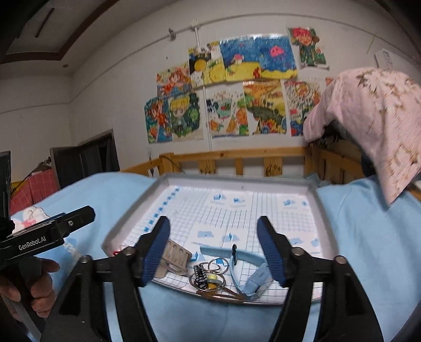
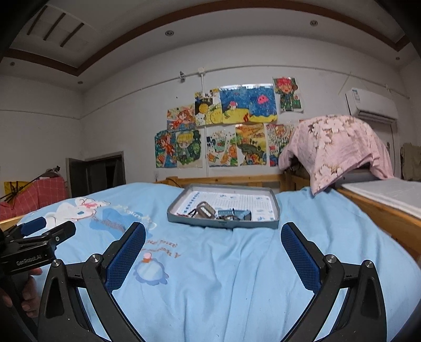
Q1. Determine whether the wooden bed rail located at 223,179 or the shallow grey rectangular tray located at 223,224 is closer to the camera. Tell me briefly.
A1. the shallow grey rectangular tray

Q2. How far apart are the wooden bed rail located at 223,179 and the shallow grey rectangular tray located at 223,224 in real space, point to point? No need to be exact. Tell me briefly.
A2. About 950mm apart.

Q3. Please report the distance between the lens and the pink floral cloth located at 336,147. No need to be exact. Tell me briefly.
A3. Maybe 495mm.

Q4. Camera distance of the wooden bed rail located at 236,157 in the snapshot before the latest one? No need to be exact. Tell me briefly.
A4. About 1029mm from the camera.

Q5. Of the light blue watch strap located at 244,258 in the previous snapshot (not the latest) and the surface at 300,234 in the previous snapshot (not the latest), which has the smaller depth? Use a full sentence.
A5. The light blue watch strap located at 244,258 in the previous snapshot (not the latest) is closer.

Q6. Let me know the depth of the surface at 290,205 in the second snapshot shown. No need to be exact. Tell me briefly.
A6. Depth: 491mm.

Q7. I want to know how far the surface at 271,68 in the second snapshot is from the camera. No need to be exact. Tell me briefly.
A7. Depth: 1205mm.

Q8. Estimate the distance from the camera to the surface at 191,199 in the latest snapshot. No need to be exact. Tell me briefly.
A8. Somewhere near 622mm.

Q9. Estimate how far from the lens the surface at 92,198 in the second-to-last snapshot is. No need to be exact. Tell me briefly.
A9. Maybe 311mm.

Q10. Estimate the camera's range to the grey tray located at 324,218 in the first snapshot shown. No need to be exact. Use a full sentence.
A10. The grey tray located at 324,218 in the first snapshot shown sits about 212mm away.

